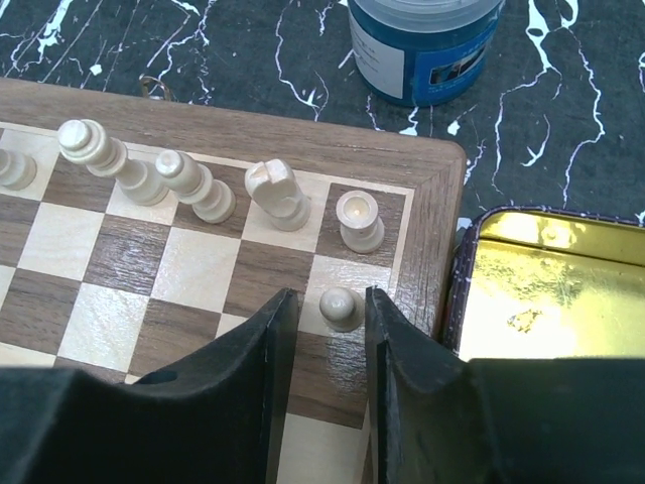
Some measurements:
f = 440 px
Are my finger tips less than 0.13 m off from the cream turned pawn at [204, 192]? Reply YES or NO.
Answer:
YES
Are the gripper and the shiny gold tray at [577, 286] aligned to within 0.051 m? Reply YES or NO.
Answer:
NO
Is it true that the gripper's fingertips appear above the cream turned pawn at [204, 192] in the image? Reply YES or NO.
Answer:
NO
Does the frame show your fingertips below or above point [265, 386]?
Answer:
above
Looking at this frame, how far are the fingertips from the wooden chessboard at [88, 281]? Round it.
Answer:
0.10 m
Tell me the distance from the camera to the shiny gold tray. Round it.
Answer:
0.18 m
